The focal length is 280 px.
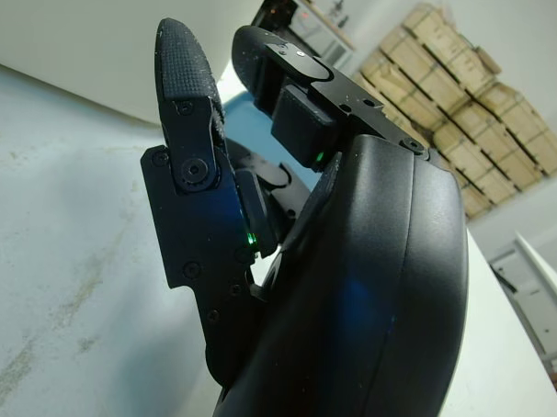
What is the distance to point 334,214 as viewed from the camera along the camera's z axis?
0.061 m

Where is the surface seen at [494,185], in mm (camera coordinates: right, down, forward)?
(2307, -252, 3002)

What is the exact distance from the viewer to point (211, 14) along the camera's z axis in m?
0.136

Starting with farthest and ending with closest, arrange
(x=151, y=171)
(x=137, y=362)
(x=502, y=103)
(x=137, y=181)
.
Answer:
(x=502, y=103)
(x=137, y=181)
(x=137, y=362)
(x=151, y=171)

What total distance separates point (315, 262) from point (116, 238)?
0.309ft

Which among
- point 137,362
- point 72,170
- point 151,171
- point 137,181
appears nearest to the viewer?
point 151,171

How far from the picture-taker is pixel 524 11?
104.66 inches

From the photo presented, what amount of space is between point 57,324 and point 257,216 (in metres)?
0.072

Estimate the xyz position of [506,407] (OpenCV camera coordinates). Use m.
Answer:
(0.227, 0.198, 0.276)

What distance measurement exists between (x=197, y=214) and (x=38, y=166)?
0.290 ft

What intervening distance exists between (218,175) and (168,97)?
25 millimetres

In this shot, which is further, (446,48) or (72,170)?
(446,48)

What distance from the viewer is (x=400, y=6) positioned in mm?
2985

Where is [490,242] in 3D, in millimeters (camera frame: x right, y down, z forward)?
(2528, 410, 3370)

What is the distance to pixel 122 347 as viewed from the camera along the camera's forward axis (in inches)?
3.65

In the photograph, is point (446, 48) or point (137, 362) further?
point (446, 48)

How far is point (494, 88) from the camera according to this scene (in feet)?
9.115

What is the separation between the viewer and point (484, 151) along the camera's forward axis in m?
2.911

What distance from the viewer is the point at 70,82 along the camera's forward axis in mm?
138

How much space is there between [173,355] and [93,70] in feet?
0.471

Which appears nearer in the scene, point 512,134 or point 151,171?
point 151,171

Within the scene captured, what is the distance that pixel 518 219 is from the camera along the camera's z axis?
321.0 cm

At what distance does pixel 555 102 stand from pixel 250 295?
4233 mm
